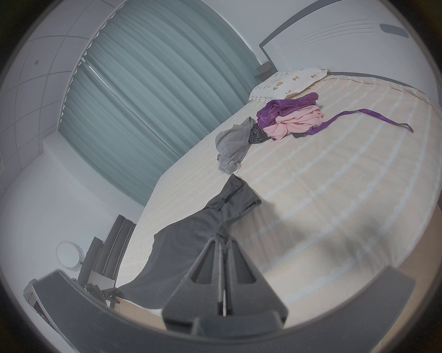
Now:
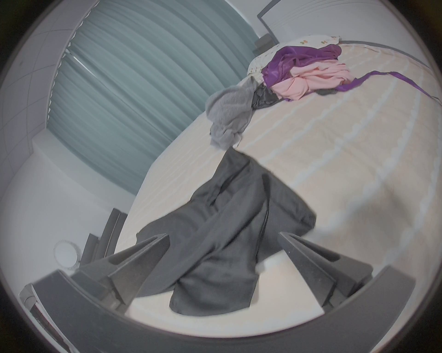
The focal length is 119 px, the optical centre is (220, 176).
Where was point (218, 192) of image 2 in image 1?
[223, 202]
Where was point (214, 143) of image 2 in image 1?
[221, 169]
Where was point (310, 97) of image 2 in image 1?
[288, 138]
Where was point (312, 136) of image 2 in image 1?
[280, 170]
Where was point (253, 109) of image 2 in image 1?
[249, 143]
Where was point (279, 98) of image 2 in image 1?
[268, 136]
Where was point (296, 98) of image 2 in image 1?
[279, 138]
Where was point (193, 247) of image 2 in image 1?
[207, 236]
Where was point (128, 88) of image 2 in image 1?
[142, 105]
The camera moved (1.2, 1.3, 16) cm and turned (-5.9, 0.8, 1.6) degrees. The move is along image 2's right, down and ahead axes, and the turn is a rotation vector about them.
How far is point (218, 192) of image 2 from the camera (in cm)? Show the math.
Match in image 1: (223, 202)
Lens distortion: small
With the camera's turn undone = (223, 202) rotated by (5.9, -0.8, -1.6) degrees = (222, 189)
Disparity in x = 222 - 218 = 4 px, too small to triangulate
Depth by eye ≈ 23.8 cm
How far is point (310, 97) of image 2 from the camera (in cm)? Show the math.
Match in image 1: (288, 138)
Lens distortion: too large to triangulate
Depth by eye ≈ 22.2 cm
